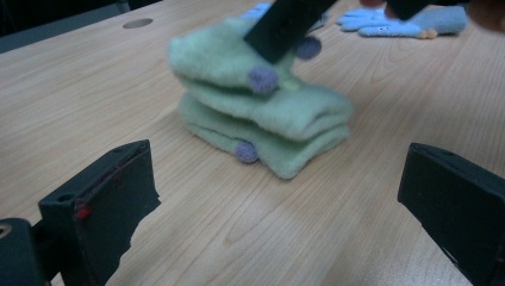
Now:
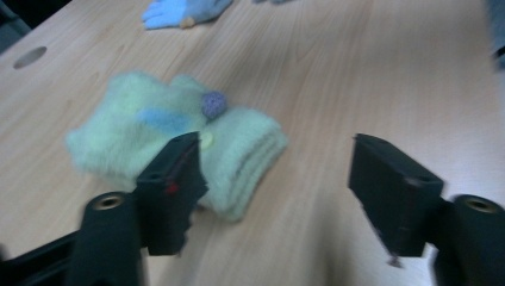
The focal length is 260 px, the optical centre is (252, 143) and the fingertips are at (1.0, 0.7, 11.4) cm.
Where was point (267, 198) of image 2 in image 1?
[318, 173]
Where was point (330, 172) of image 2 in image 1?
[382, 172]
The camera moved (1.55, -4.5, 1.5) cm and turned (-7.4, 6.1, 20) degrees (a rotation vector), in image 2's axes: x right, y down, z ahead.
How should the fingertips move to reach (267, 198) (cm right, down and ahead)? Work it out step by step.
In image 1: (318, 173)
Lens distortion: small
With the camera's turn undone = (318, 173) rotated by (7.4, -6.1, -20) degrees = (290, 121)
Disparity in y = 121 - 198 = -77 px
Pixels from centre = 121 - 143 = -22 px
Depth = (focal length * move down - pixels from centre * move ahead) / disparity = (260 * (-4.5) - (-22) * 1.5) / (-77) = (-1170 - (-33)) / (-77) = -1137 / (-77) = 14.8 cm
Right of the camera = (x - centre x) * depth / focal length = (267 - 252) * 14.8 / 260 = 0.9 cm
Down from the camera = (y - centre y) * depth / focal length = (198 - 143) * 14.8 / 260 = 3.1 cm
Offset = (right, down, depth) - fingertips = (0.9, 3.1, 14.8) - (1.0, 0.7, 11.4) = (-0.1, 2.4, 3.4) cm
If I closed now, would that point be between the fingertips? no
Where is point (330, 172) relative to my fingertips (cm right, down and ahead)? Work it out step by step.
In image 1: (382, 172)
Lens distortion: small
With the camera's turn undone = (382, 172) rotated by (7.4, -6.1, -20) degrees = (346, 99)
Disparity in y = 99 - 172 = -73 px
Pixels from centre = 99 - 143 = -44 px
Depth = (focal length * move down - pixels from centre * move ahead) / disparity = (260 * (-4.5) - (-44) * 1.5) / (-73) = (-1170 - (-66)) / (-73) = -1104 / (-73) = 15.1 cm
Right of the camera = (x - centre x) * depth / focal length = (330 - 252) * 15.1 / 260 = 4.5 cm
Down from the camera = (y - centre y) * depth / focal length = (172 - 143) * 15.1 / 260 = 1.7 cm
Offset = (right, down, depth) - fingertips = (4.5, 1.7, 15.1) - (1.0, 0.7, 11.4) = (3.5, 1.0, 3.7) cm
If I closed now, would that point be between the fingertips? no
